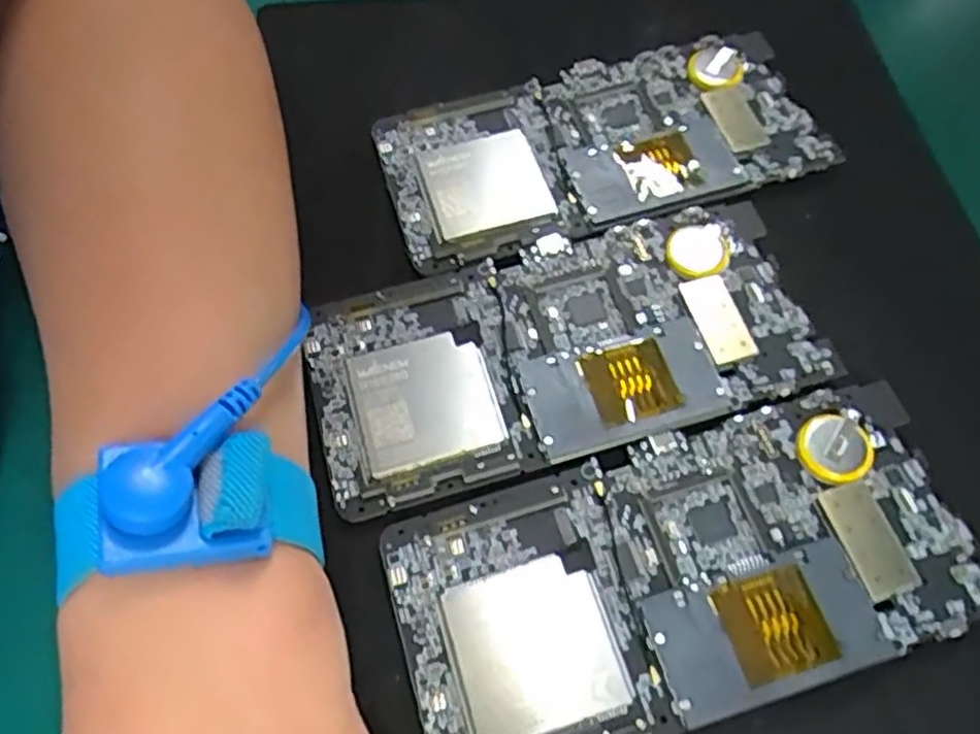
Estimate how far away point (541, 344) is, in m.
0.228
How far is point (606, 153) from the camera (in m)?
0.263
